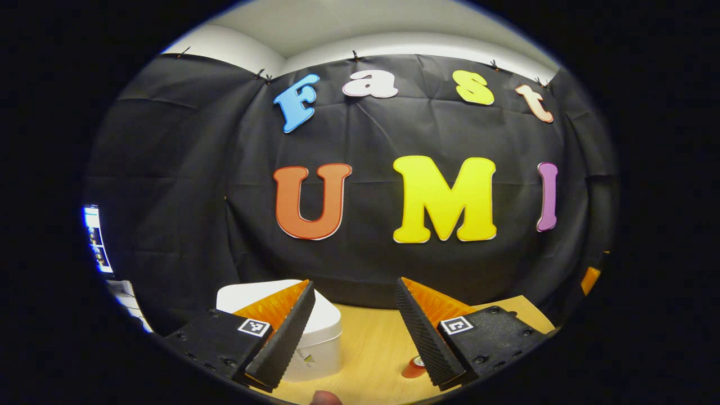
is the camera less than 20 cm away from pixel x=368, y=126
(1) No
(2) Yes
1
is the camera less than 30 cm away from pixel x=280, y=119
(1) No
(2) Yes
1
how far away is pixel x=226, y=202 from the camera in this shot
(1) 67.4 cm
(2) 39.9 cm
1
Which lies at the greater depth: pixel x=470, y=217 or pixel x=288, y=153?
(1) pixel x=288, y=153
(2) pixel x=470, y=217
1
